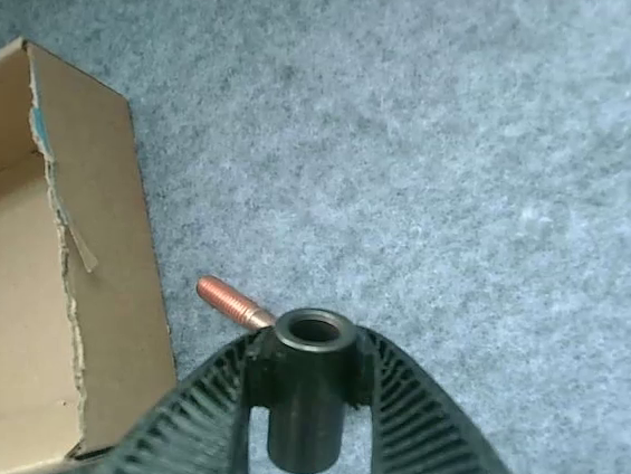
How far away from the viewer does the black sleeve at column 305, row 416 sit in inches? 4.4 inches
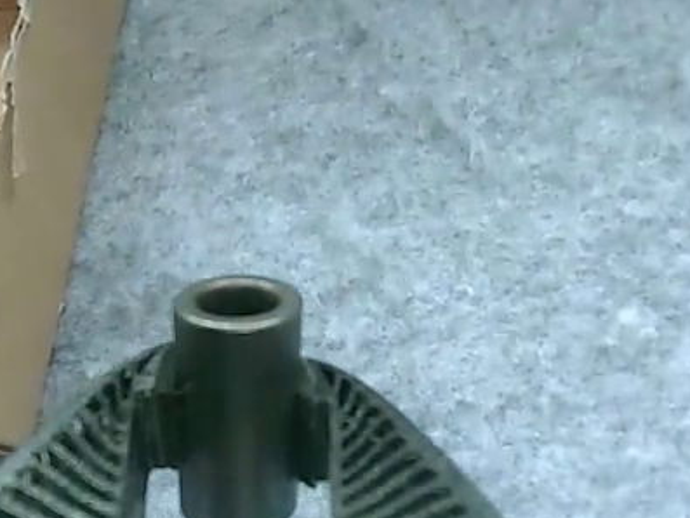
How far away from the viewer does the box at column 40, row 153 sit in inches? 7.7 inches
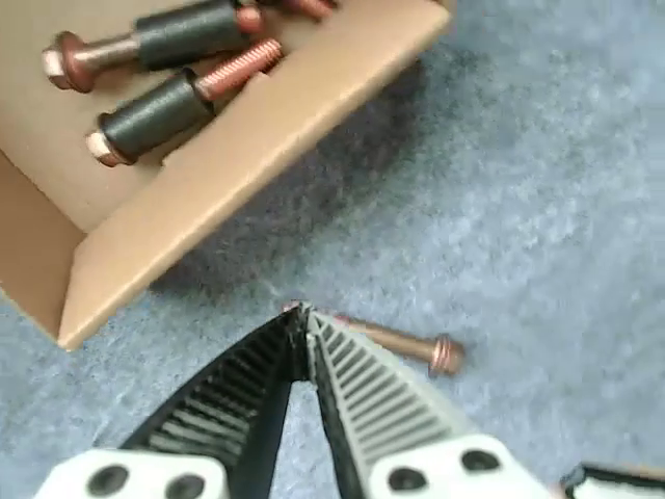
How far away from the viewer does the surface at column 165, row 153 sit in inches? 7.1 inches
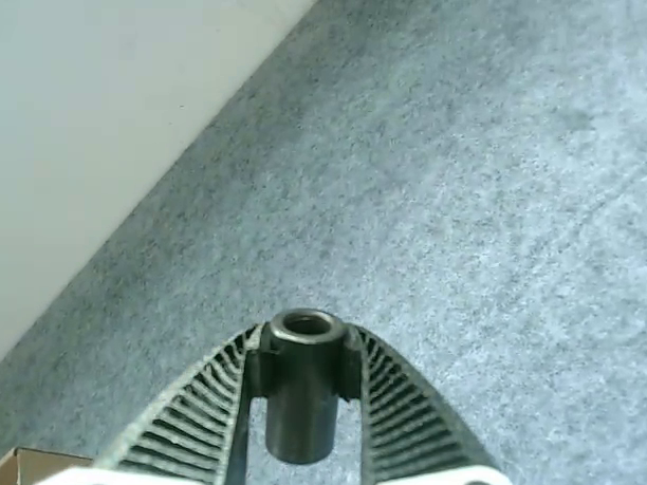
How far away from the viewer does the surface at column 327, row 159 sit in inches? 12.2 inches
